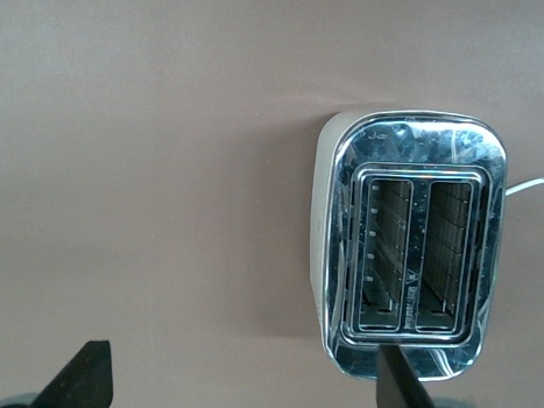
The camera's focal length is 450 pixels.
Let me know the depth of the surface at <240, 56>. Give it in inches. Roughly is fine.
Approx. 21 inches
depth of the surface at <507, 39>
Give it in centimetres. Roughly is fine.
Approx. 53 centimetres
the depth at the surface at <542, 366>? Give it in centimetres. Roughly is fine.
Approx. 62 centimetres
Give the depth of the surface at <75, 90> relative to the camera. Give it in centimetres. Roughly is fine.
Approx. 54 centimetres
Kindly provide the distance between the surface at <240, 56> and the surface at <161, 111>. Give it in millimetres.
Approx. 117 millimetres
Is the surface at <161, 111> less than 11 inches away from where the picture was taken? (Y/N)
N
